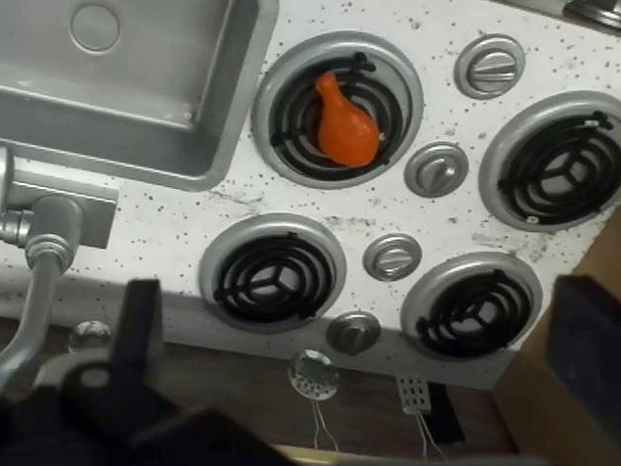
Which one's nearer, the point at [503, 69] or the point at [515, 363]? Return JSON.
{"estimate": "point at [503, 69]"}
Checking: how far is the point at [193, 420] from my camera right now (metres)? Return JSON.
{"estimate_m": 0.095}
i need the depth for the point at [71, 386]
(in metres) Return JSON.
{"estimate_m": 0.108}
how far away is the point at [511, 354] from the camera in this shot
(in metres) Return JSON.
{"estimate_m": 0.745}
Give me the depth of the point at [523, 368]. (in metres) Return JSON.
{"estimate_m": 0.733}
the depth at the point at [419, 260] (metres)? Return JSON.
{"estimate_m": 0.660}
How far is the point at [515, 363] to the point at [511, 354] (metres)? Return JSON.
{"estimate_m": 0.010}
